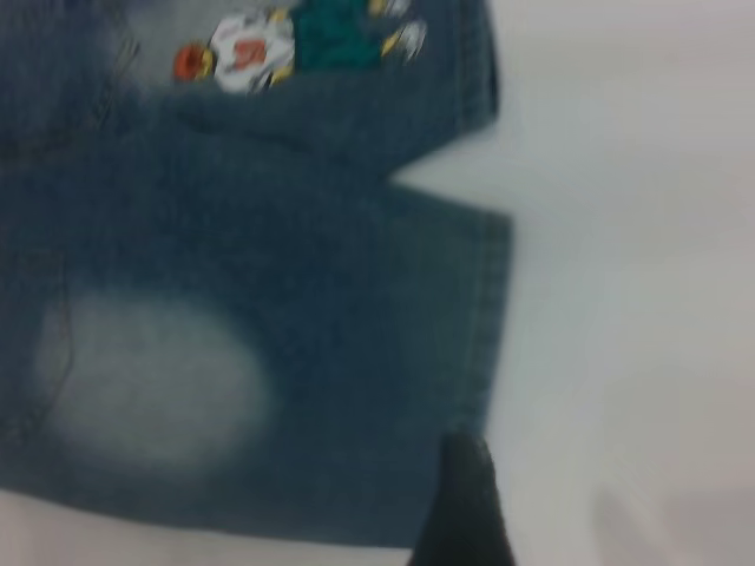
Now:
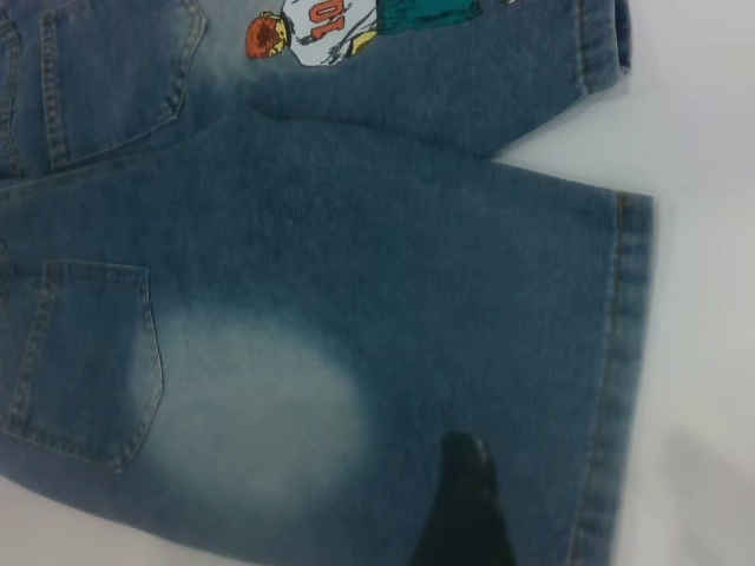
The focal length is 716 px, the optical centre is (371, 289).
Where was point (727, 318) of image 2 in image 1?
[562, 311]
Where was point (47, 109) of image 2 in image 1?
out of view
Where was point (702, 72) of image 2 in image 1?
[551, 124]
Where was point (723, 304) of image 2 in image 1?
[560, 300]
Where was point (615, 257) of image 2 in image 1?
[481, 261]
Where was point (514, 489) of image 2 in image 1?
on the gripper
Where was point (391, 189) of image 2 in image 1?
[300, 196]
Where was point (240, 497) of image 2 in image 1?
[139, 464]
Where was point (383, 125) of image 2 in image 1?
[296, 143]
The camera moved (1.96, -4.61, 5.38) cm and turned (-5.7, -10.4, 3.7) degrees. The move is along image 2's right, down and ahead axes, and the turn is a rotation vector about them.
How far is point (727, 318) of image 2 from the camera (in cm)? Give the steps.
Match in image 1: (562, 311)
Lens distortion: small
Corrected for the turn = (562, 311) rotated by (5.7, 10.4, -3.7) degrees = (710, 221)
Disparity in y = 221 - 318 = -97 px
Pixels from centre = 221 - 289 = -68 px
Depth = (focal length * move down - pixels from centre * move ahead) / disparity = (716 * (-4.61) - (-68) * 5.38) / (-97) = (-3300.76 - (-365.84)) / (-97) = -2934.92 / (-97) = 30.3 cm
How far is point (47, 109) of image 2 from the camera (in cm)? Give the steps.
Match in image 1: out of view, so can't triangulate
Depth: about 49.5 cm
